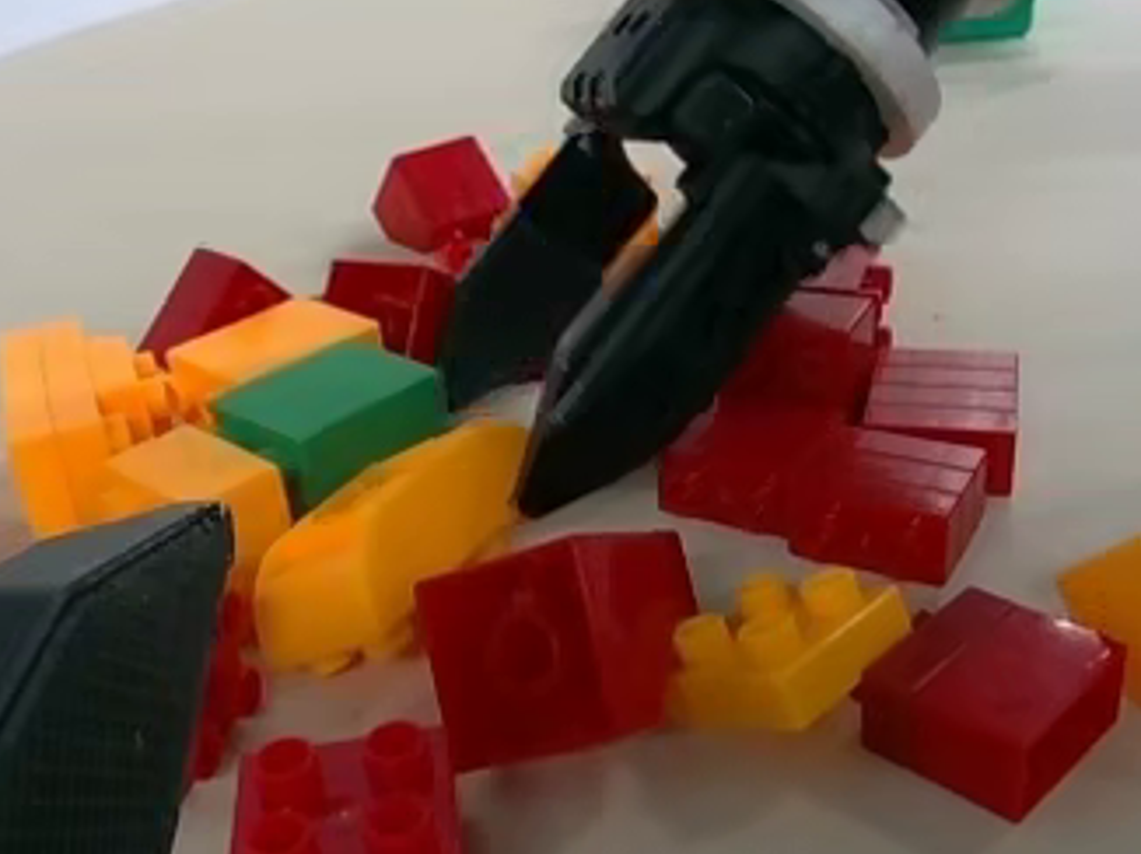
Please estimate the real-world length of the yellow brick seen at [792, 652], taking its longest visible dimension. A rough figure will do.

The longest measurement of the yellow brick seen at [792, 652] is around 3 cm.

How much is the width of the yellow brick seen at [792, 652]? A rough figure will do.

The yellow brick seen at [792, 652] is approximately 2 cm in width.

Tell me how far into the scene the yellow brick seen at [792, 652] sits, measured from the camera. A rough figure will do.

From the lens, the yellow brick seen at [792, 652] is about 22 cm away.

